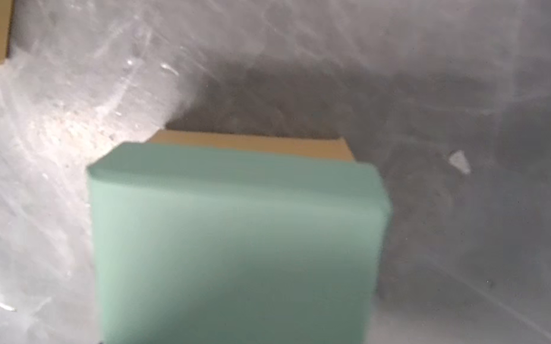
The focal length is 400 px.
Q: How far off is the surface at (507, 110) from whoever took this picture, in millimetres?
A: Approx. 102 millimetres
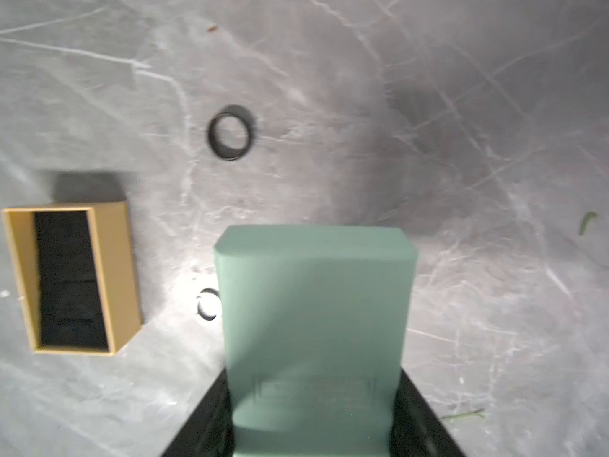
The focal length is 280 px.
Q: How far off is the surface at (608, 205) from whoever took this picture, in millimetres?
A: Approx. 147 millimetres
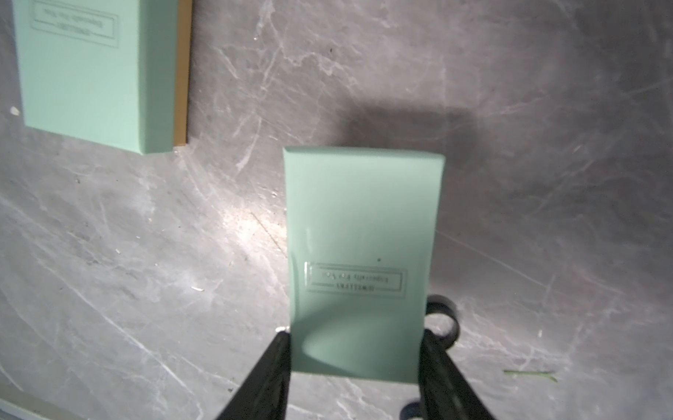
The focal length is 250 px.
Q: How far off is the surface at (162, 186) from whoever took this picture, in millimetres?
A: Approx. 133 millimetres
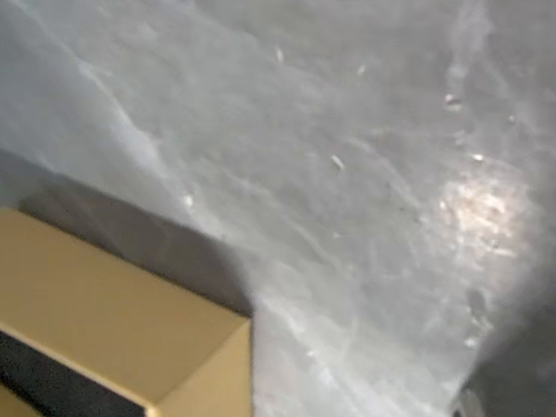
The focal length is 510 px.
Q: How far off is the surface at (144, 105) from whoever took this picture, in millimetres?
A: Approx. 118 millimetres
